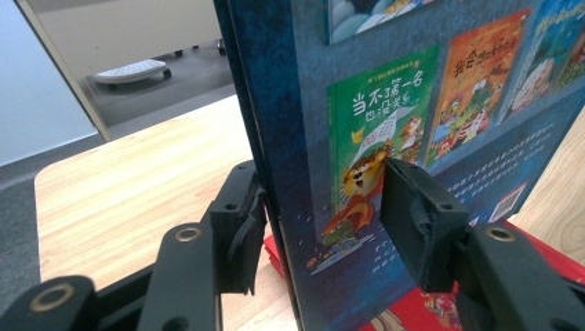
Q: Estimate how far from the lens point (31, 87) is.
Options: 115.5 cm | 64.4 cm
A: 115.5 cm
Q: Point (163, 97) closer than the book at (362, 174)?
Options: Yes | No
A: No
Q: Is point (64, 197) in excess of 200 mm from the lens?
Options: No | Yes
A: Yes
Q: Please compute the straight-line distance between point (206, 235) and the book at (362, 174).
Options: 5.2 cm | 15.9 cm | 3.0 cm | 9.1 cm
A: 5.2 cm
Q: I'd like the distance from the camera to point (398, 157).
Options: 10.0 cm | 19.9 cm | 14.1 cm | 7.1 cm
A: 10.0 cm
